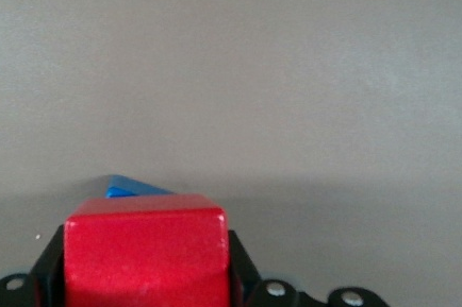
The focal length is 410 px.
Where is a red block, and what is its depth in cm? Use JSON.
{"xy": [147, 257], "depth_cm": 12.5}
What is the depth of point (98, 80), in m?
0.232
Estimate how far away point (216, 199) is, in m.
0.235
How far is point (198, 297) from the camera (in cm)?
12.5
